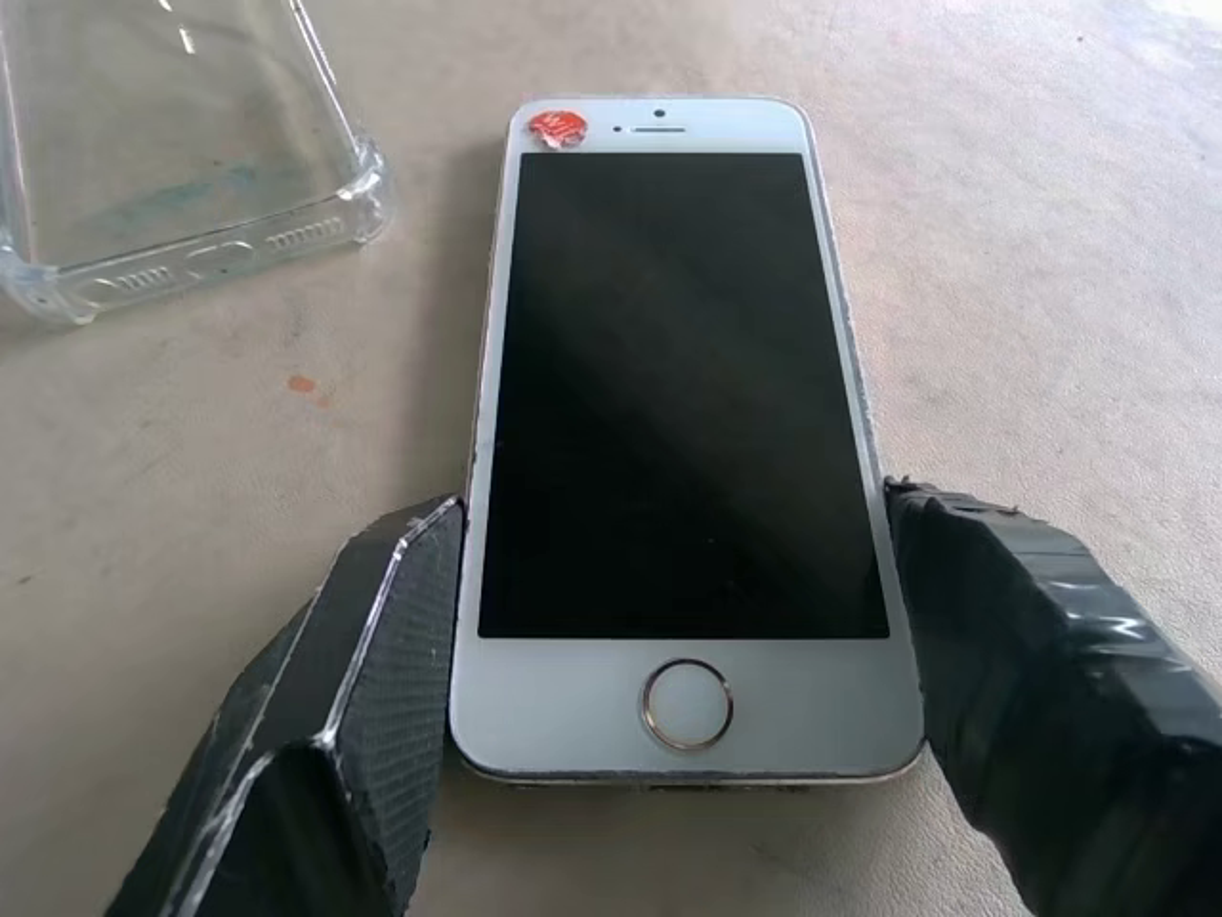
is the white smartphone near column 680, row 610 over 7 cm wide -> no
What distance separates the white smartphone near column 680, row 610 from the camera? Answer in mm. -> Around 93 mm.
